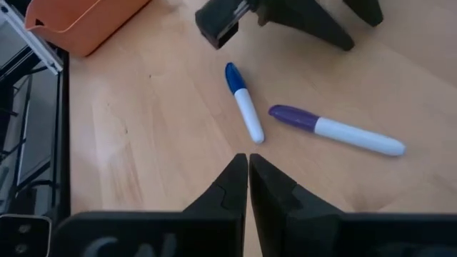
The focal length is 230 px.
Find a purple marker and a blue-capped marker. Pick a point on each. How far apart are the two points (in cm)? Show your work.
Purple marker: at (323, 126), depth ≈ 15.6 cm
Blue-capped marker: at (233, 78), depth ≈ 21.2 cm
Gap in the image plane ≈ 7.4 cm
Depth gap = 21.2 - 15.6 = 5.6 cm
Distance = √(gap in the image plane² + depth gap²) = √(7.4² + 5.6²) = 9.3 cm
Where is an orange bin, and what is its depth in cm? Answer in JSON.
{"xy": [75, 23], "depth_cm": 35.3}
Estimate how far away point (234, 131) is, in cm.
19.9
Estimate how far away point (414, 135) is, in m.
0.14
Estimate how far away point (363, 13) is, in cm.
18.4
